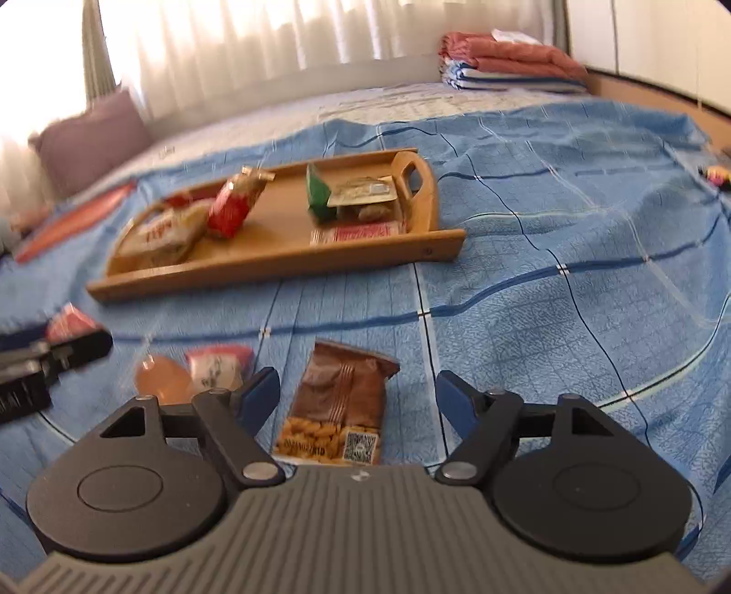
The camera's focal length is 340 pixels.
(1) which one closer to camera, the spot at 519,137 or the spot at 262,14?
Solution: The spot at 519,137.
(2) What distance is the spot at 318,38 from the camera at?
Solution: 1.233 m.
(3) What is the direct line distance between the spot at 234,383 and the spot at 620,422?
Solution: 0.211 m.
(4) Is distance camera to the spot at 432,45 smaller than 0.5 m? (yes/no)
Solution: No.
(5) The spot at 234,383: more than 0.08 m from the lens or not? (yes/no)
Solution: Yes.
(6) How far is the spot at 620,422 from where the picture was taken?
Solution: 0.126 m.
